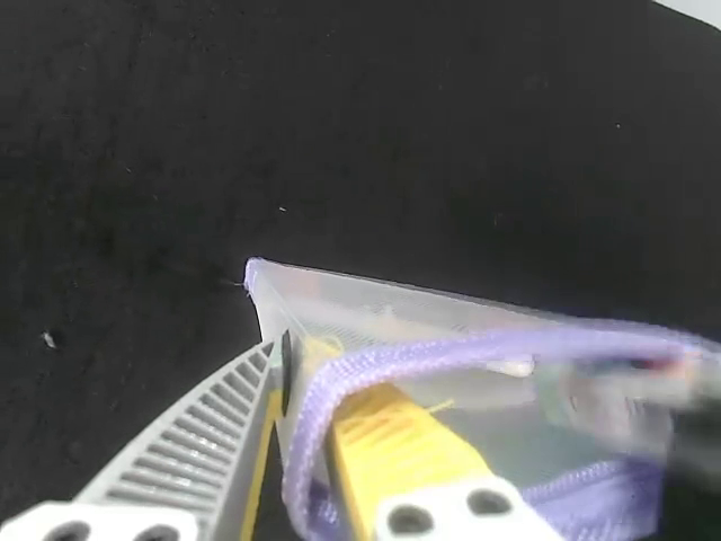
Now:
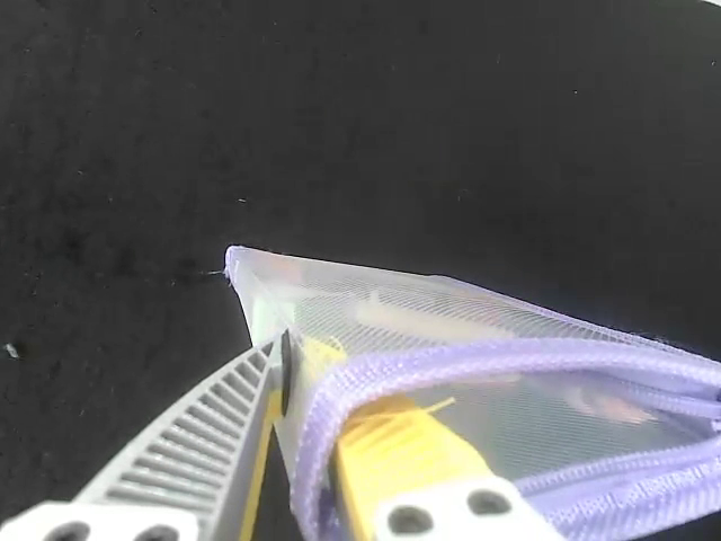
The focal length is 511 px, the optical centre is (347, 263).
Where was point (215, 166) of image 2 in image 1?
[259, 173]
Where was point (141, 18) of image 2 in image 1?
[197, 20]
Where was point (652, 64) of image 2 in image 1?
[705, 101]
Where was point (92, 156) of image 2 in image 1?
[140, 154]
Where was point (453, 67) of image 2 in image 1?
[503, 89]
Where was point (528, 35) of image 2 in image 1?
[582, 62]
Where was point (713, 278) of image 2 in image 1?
out of view
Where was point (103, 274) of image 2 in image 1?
[142, 272]
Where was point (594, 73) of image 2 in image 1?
[645, 106]
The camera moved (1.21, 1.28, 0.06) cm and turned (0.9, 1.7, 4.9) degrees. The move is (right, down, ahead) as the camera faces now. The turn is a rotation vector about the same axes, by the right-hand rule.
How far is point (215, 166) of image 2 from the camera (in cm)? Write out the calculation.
Same point in image 1: (259, 173)
Lens distortion: small
Without the rotation = (259, 173) rotated by (-0.9, -1.7, -4.9) degrees = (236, 189)
Disparity in y = 189 − 166 = 23 px
Pixels from centre = 189 − 263 = -74 px
Depth = (focal length × move down − pixels from centre × move ahead) ÷ disparity = (511 × 1.28 − (-74) × 0.06) ÷ 23 = (654.08 − (-4.44)) ÷ 23 = 658.52 ÷ 23 = 28.6 cm
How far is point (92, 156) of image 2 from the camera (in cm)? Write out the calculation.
Same point in image 1: (140, 154)
Lens distortion: small
Without the rotation = (140, 154) rotated by (-0.9, -1.7, -4.9) degrees = (114, 180)
Disparity in y = 180 − 156 = 24 px
Pixels from centre = 180 − 263 = -83 px
Depth = (focal length × move down − pixels from centre × move ahead) ÷ disparity = (511 × 1.28 − (-83) × 0.06) ÷ 24 = (654.08 − (-4.98)) ÷ 24 = 659.06 ÷ 24 = 27.5 cm
